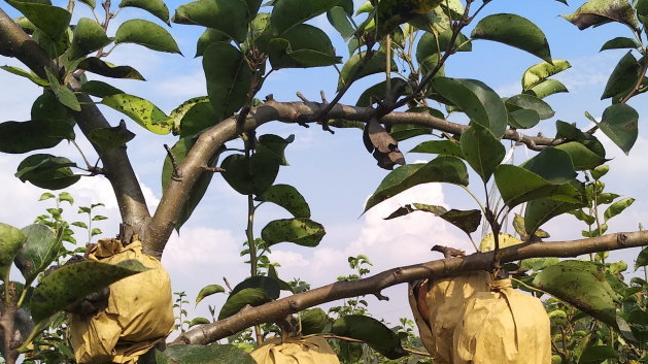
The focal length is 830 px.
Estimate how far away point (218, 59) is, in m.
0.794
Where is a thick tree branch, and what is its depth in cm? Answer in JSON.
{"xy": [281, 114], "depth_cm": 85.4}
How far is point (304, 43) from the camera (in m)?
0.829
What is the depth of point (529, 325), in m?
0.671
